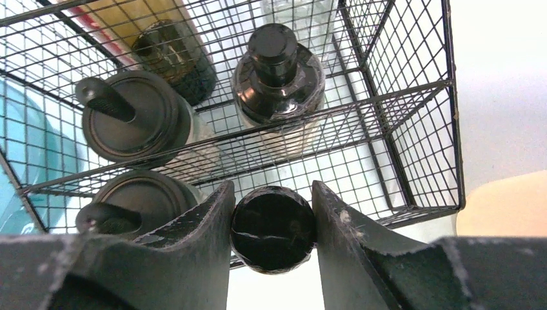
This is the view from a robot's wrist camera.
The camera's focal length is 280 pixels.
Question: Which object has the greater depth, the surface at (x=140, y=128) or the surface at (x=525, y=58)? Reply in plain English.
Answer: Of the surface at (x=140, y=128) and the surface at (x=525, y=58), the one farther from the camera is the surface at (x=525, y=58).

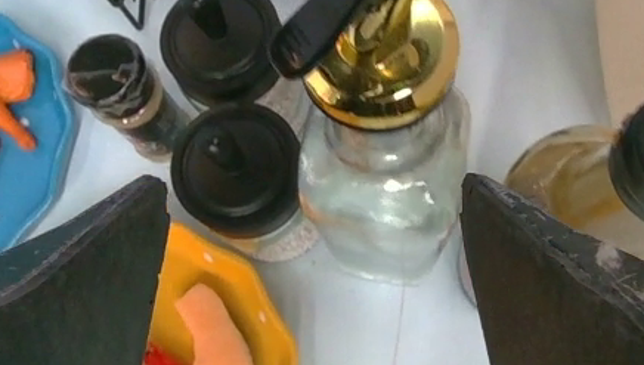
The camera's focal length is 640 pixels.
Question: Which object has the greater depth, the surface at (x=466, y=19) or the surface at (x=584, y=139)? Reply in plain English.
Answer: Of the surface at (x=466, y=19) and the surface at (x=584, y=139), the one farther from the camera is the surface at (x=466, y=19).

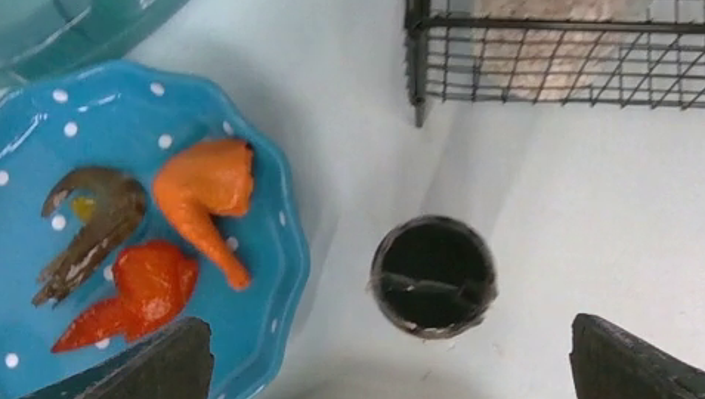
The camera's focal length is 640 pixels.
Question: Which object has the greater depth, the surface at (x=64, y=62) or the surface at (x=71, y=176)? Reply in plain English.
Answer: Of the surface at (x=64, y=62) and the surface at (x=71, y=176), the one farther from the camera is the surface at (x=71, y=176).

